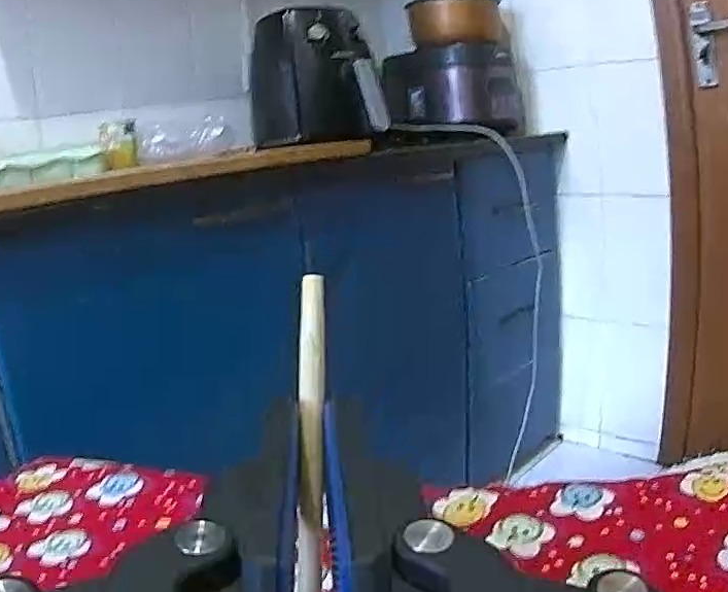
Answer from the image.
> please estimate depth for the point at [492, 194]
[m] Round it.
The camera is 1.25 m from the point at [492, 194].
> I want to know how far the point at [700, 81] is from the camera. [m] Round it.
That's 1.13 m.
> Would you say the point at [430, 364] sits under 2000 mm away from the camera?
Yes.
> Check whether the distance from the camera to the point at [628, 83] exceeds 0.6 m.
Yes.
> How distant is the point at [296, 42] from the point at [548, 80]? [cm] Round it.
Straight line: 63 cm.
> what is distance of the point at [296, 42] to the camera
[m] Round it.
1.10 m, roughly.
